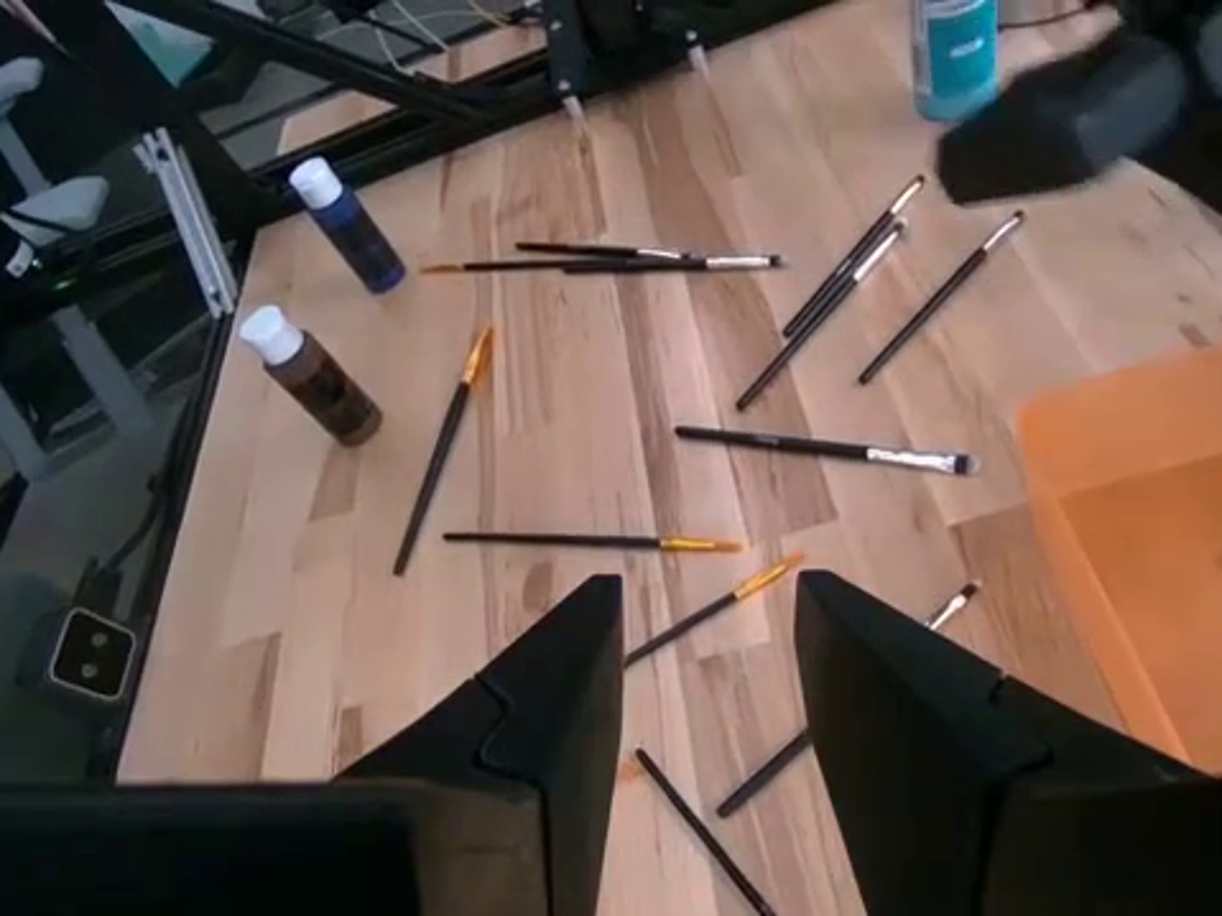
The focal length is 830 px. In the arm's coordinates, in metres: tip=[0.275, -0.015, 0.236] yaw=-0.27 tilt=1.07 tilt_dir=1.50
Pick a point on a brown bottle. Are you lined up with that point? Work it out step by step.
Brown bottle: at (302, 366)
Where the gripper would land, going straight down: below the picture
Gap right in the picture: about -0.272 m
Gap up in the picture: about 0.282 m
Picture right, in the arm's axes = (cos(yaw), sin(yaw)) = (cos(-0.27), sin(-0.27)) = (0.964, -0.267)
Picture up, in the arm's axes = (-sin(yaw), cos(yaw)) = (0.267, 0.964)
Move = gap right * picture right + gap up * picture up = -0.272 * (0.964, -0.267) + 0.282 * (0.267, 0.964) = (-0.187, 0.344) m
Goal = tip + move = (0.275, -0.015) + (-0.187, 0.344) = (0.088, 0.329) m
Distance to move = sqrt((-0.187)^2 + 0.344^2) = 0.392 m
Lined up (within 0.02 m)? 0.392 >= 0.02, so no
